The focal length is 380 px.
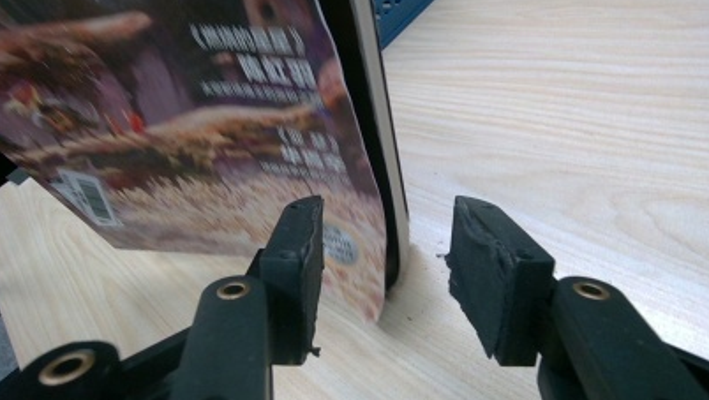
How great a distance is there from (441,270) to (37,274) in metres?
0.310

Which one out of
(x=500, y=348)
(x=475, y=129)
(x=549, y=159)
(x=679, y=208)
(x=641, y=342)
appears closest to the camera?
(x=641, y=342)

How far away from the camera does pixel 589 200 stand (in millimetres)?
189

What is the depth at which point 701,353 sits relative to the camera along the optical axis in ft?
0.445

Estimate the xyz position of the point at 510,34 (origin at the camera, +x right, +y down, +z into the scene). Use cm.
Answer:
(12.6, -13.3, 30.7)

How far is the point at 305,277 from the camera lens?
7.3 centimetres

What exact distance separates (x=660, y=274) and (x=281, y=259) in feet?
0.541

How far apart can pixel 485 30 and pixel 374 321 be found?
0.266 metres

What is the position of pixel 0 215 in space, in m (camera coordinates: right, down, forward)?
(-0.358, 0.016, 0.385)

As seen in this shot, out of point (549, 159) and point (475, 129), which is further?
point (475, 129)

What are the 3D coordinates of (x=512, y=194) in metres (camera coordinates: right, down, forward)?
(0.085, -0.003, 0.206)

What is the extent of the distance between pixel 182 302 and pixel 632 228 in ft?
0.792

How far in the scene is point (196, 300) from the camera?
0.227 metres

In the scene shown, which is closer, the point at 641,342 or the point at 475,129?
the point at 641,342

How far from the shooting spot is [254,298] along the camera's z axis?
0.065 m

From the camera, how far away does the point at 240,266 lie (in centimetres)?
23.4

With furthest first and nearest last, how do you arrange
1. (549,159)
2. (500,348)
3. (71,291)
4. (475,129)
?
(71,291) → (475,129) → (549,159) → (500,348)

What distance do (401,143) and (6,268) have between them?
1.113 feet

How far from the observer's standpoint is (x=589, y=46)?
0.265 metres

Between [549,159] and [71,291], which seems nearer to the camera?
[549,159]

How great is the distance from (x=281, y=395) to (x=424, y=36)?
0.313 meters

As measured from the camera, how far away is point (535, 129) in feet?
0.759

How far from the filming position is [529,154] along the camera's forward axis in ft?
0.721
